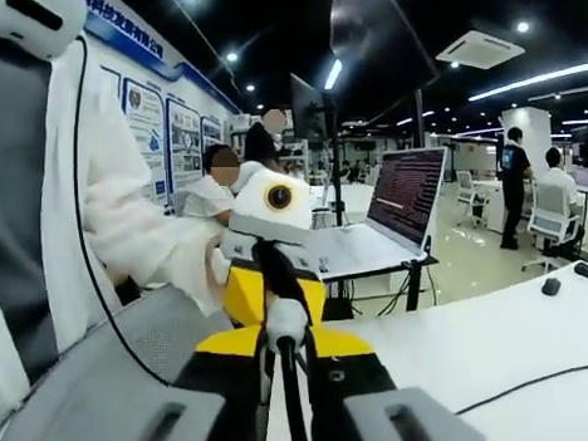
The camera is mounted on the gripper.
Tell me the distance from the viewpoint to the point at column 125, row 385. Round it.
~18 centimeters.

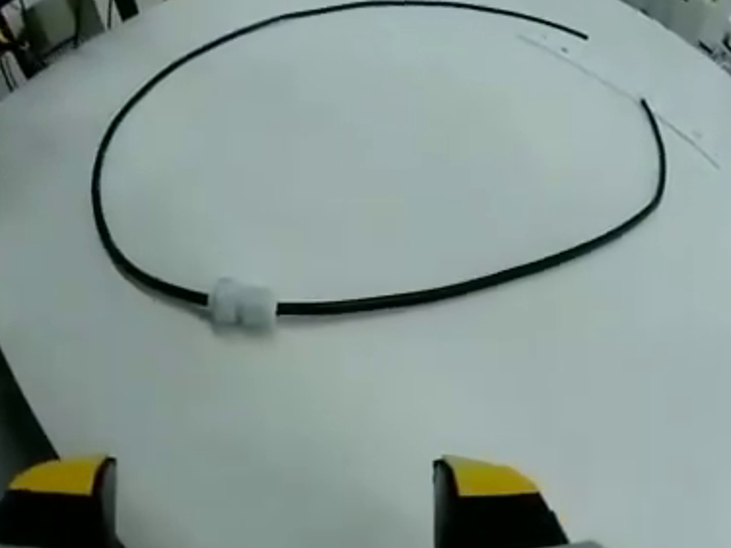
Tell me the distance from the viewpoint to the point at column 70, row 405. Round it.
~16 centimeters.

